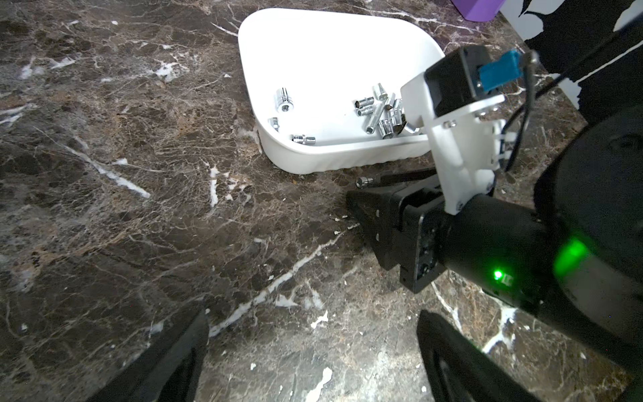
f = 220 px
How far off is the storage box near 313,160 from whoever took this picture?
The depth is 0.204 m.

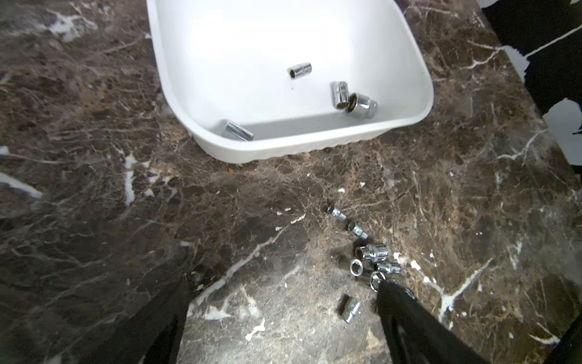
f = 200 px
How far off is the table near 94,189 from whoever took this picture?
The depth is 0.154 m.

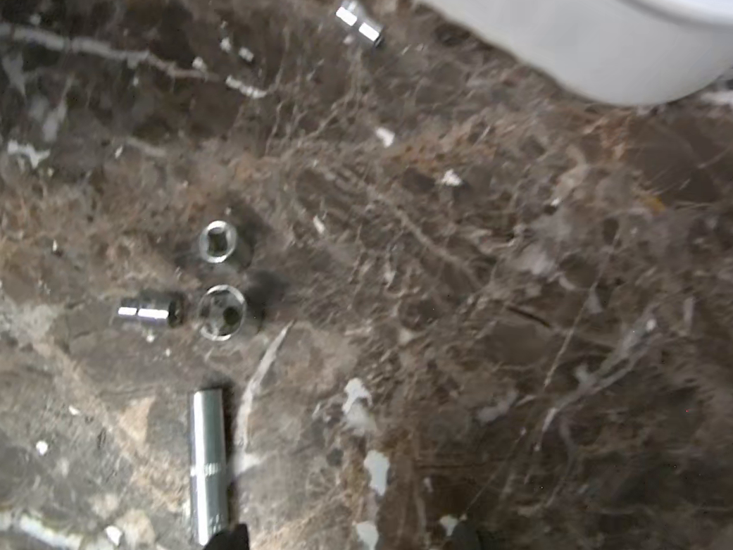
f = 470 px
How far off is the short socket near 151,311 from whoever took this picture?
The depth is 0.161 m.

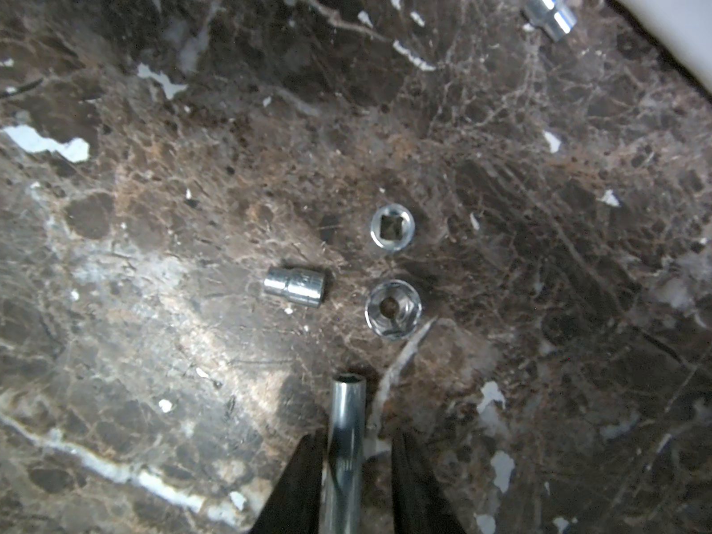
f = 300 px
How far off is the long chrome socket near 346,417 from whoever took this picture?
The depth is 0.092 m.

